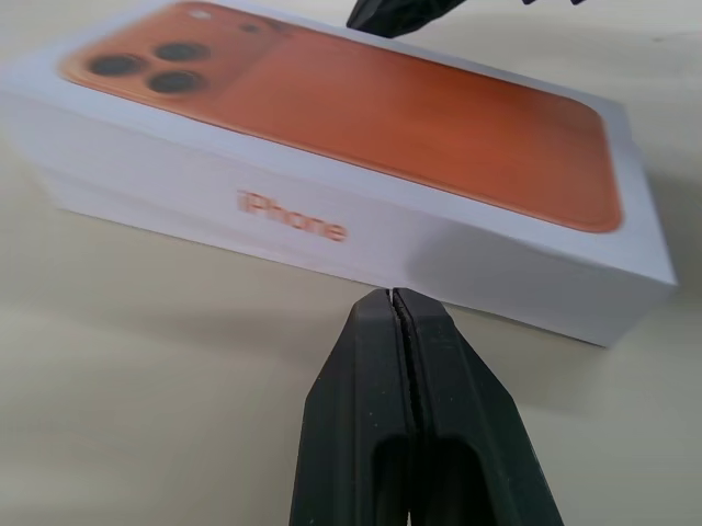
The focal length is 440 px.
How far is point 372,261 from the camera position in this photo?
11.4 centimetres

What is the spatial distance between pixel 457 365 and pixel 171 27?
14.4 centimetres

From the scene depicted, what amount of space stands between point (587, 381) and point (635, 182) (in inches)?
2.30

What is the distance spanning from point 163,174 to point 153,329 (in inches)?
1.61

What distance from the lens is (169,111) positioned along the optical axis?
111 millimetres

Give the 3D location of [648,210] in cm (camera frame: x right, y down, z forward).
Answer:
(7.9, -1.5, 11.4)

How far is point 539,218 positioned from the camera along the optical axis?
0.332ft

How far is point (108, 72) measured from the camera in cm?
11.9

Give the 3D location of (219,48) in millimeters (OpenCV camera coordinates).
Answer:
(-41, -70, 138)

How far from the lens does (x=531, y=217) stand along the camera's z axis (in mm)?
101

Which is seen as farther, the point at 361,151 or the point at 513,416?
the point at 361,151

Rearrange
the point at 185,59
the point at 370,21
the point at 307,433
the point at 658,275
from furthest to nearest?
the point at 370,21
the point at 185,59
the point at 658,275
the point at 307,433

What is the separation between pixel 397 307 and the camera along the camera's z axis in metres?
0.087

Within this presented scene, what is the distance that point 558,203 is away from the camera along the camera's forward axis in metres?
0.106

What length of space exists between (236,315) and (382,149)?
5.8 centimetres

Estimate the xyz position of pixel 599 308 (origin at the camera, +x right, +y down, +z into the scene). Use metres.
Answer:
(0.062, 0.011, 0.108)

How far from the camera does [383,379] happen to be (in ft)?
0.210

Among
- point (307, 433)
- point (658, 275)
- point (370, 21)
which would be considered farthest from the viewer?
point (370, 21)

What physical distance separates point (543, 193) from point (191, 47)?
0.114 metres

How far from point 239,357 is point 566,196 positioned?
0.091 meters

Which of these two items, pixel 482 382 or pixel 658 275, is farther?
pixel 658 275

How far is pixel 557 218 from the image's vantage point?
0.102 metres

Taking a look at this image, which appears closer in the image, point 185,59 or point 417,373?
point 417,373
